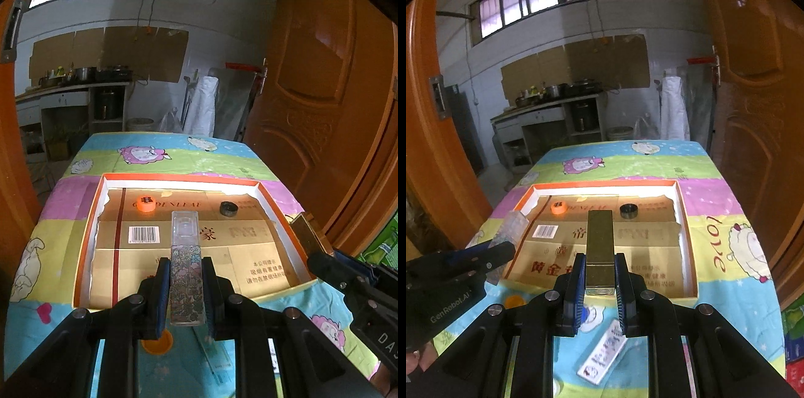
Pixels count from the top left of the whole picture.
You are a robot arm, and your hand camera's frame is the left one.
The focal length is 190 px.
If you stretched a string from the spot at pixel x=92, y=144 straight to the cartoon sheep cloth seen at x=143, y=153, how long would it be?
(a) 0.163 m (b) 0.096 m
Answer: (a)
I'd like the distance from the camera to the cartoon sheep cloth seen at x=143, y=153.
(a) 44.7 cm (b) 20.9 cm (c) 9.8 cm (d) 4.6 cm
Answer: (a)
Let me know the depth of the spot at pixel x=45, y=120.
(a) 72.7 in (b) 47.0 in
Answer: (b)
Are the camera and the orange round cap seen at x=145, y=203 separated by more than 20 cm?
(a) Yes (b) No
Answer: (a)
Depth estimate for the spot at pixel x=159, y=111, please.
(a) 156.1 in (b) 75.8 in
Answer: (b)
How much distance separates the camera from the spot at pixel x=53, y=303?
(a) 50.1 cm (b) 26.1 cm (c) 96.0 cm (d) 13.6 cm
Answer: (d)
